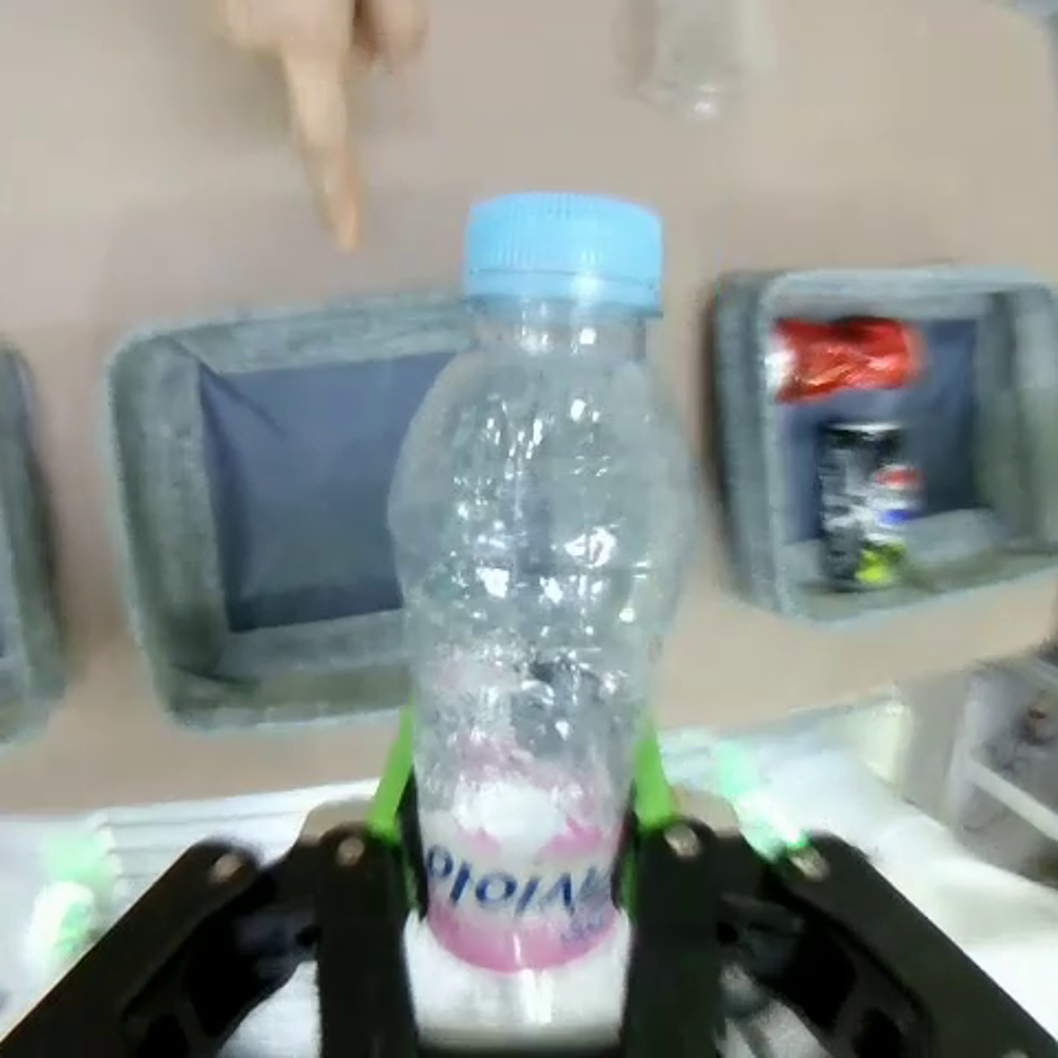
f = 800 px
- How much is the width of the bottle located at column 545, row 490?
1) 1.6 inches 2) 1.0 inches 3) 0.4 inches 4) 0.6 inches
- 1
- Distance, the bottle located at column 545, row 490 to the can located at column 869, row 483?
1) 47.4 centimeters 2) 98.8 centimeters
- 1
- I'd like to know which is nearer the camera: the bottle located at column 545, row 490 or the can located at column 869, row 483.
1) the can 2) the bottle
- 2
